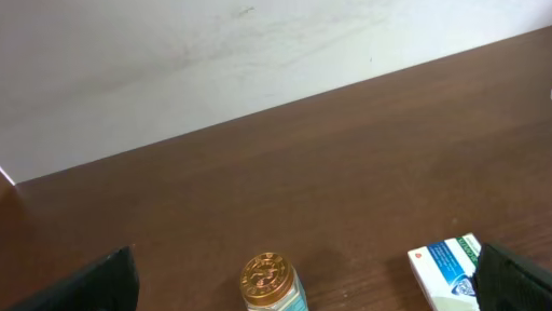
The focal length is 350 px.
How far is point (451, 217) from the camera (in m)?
0.31
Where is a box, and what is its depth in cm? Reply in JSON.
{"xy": [443, 261], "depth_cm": 24.6}
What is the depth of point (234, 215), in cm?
39.7
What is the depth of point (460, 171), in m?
0.36
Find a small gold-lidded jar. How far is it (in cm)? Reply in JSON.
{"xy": [273, 294], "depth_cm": 23.5}
